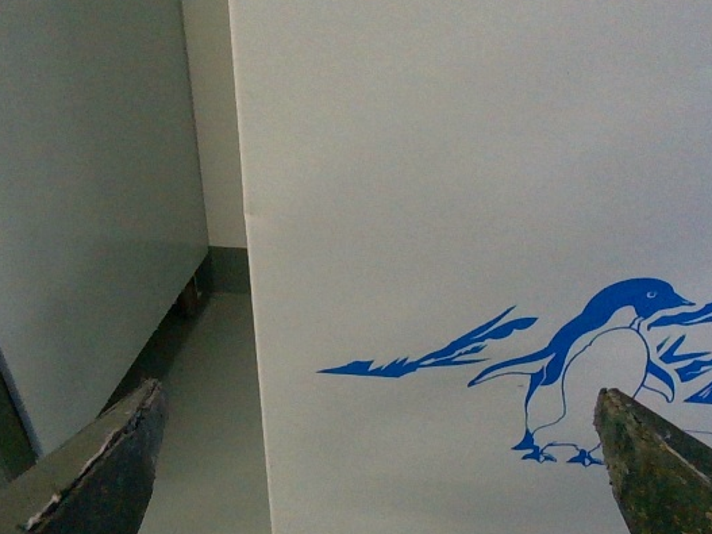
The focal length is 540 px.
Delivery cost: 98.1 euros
- Give the 3D distance separating the spot at (x=637, y=262) and the spot at (x=468, y=161).
- 9.6 centimeters.
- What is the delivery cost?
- The delivery cost is 98.1 euros.
- The spot at (x=632, y=112) and the spot at (x=410, y=488): how much farther off is the second one?
- 12.2 centimeters.
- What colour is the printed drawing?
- The printed drawing is blue.
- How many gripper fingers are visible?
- Two gripper fingers are visible.
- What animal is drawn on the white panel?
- A penguin
